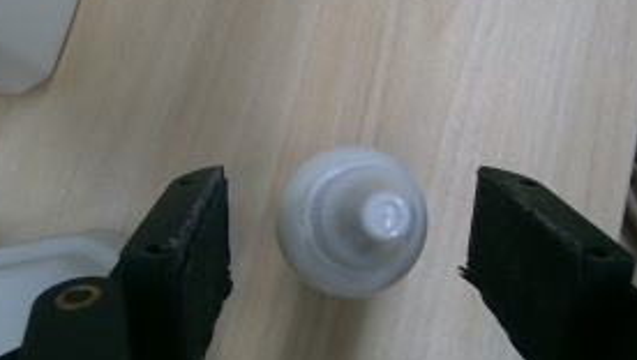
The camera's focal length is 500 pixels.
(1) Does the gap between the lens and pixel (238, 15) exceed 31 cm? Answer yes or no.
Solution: No
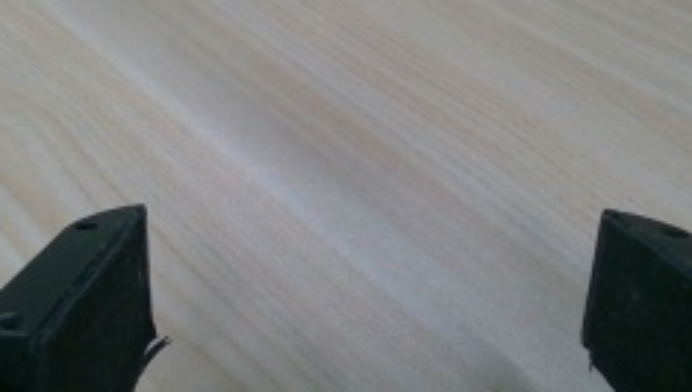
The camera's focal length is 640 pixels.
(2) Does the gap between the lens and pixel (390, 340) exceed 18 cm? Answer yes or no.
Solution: No
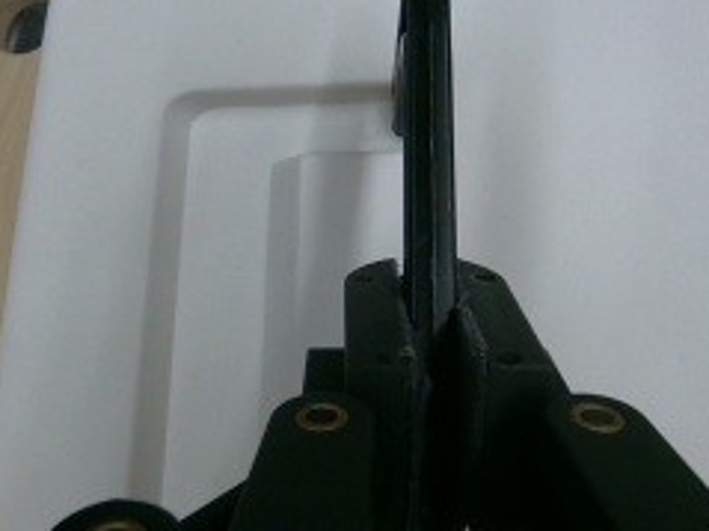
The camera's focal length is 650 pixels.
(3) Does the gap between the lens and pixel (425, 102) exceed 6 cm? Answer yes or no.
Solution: Yes
